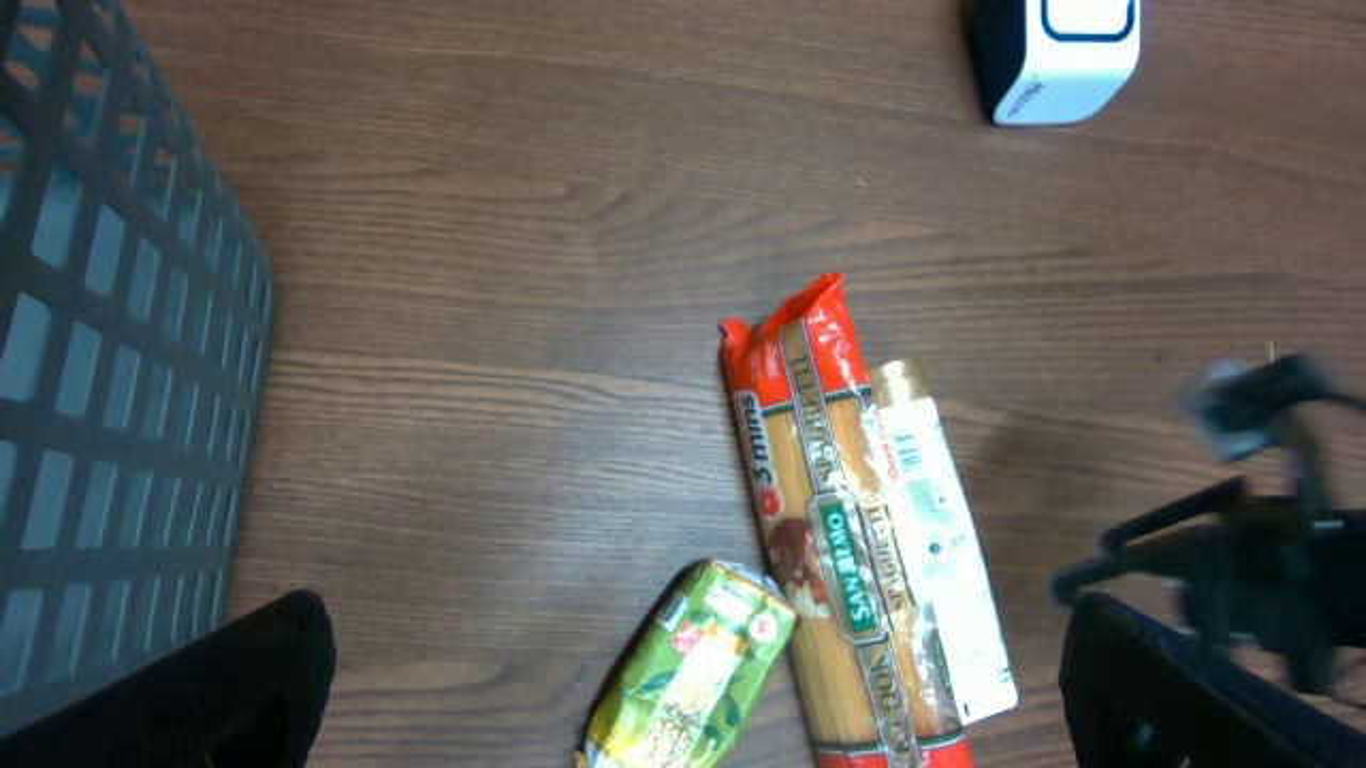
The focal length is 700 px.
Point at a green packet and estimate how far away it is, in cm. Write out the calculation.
Position in the image: (671, 715)
Edge pixels: (633, 650), (747, 713)
Size in pixels = √((747 - 633)² + (713 - 650)²) = 130 px
Real size ≈ 6.6 cm
Depth = focal length × real size / size in pixels = 700 × 6.6 / 130 = 35.5 cm
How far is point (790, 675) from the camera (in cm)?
39.2
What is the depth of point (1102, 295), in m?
0.49
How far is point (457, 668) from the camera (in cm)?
36.5
